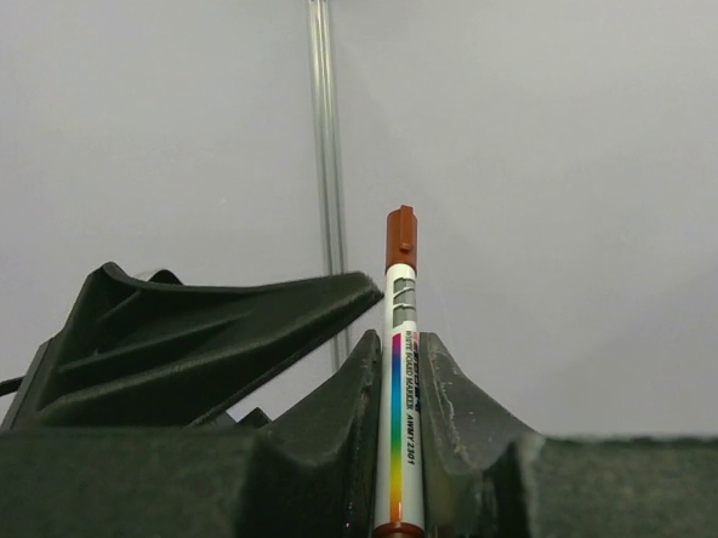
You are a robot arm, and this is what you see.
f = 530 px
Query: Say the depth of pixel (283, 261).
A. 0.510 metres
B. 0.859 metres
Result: B.
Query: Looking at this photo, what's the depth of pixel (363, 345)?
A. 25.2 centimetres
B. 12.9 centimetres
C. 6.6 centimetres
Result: B.
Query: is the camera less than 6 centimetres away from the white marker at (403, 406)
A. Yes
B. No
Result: B.
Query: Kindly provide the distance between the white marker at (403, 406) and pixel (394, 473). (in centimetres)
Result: 1.8 centimetres
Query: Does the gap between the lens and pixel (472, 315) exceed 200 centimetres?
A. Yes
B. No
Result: B.
